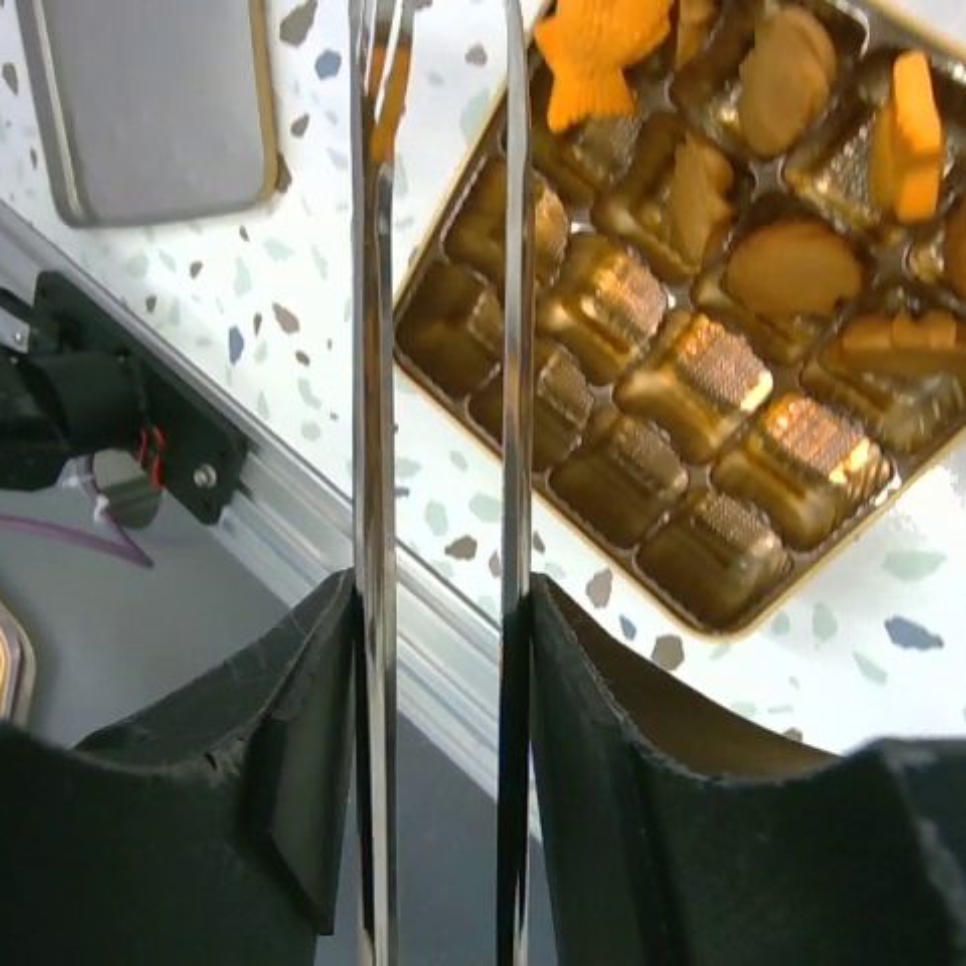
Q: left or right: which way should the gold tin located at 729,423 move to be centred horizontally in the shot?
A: left
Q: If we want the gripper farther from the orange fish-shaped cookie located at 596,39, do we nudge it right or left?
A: left
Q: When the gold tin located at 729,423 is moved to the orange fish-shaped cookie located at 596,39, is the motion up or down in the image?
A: up
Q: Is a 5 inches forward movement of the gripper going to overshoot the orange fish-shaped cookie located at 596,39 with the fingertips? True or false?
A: false
